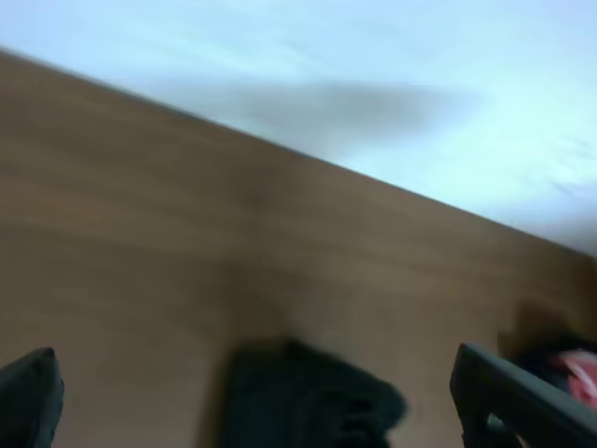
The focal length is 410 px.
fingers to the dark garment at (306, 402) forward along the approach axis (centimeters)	22.1
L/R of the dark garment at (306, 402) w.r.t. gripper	right
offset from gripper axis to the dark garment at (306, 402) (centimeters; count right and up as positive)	[4.8, -27.4]
